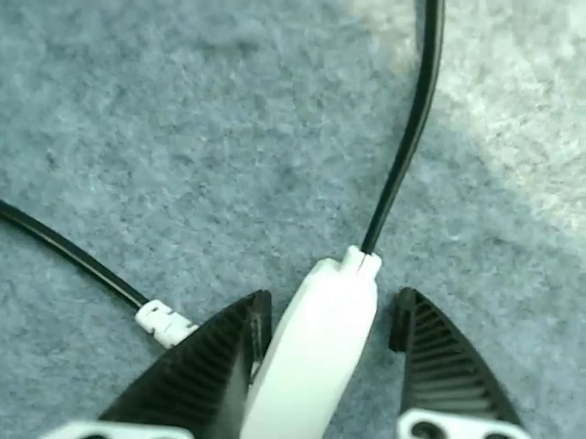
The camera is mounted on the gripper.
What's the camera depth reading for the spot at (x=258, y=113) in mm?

118 mm

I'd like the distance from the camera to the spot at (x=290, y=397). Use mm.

100 mm

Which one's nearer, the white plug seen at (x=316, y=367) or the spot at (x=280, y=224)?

the white plug seen at (x=316, y=367)

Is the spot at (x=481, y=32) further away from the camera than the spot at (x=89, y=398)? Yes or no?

no

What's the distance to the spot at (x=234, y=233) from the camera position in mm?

124 mm

